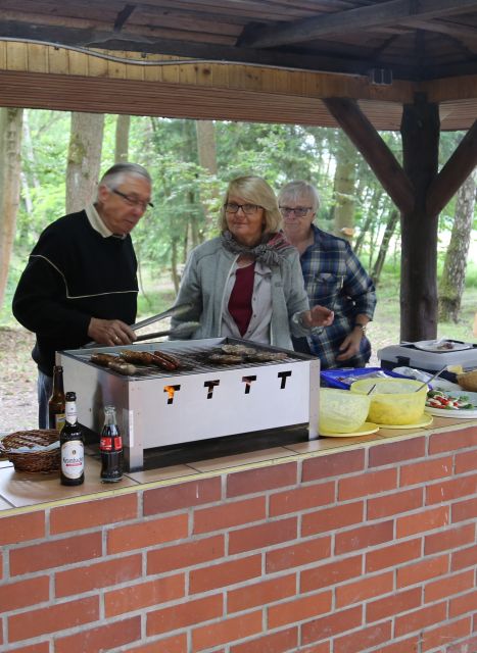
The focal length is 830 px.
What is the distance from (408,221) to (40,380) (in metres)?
3.16

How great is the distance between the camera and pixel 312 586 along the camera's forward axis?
2.32 m

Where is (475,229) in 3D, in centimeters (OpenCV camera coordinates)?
(459, -189, 1602)

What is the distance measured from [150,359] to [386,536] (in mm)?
893

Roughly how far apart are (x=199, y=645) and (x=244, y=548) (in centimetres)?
27

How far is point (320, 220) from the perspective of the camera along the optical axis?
12.9 meters

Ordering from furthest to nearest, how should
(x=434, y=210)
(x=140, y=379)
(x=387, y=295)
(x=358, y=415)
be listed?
1. (x=387, y=295)
2. (x=434, y=210)
3. (x=358, y=415)
4. (x=140, y=379)

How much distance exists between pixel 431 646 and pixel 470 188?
1074 cm

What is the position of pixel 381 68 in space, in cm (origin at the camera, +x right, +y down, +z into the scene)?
(84, -152, 487)

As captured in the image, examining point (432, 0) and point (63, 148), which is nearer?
point (432, 0)

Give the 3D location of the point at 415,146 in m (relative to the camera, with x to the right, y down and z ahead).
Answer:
(1.17, -1.20, 5.48)

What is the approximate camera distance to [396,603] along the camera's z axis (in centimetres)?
251

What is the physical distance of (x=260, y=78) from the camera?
441 centimetres

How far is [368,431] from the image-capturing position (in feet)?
7.98

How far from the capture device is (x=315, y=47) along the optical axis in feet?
15.1

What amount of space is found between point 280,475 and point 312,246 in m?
1.86

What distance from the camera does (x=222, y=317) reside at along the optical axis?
126 inches

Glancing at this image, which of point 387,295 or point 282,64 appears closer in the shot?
point 282,64

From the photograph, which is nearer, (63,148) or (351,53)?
(351,53)

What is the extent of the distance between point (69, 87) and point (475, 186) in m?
9.49

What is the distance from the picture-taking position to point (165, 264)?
46.6 ft

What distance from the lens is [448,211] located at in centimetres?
1468

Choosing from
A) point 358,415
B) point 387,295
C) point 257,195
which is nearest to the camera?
point 358,415
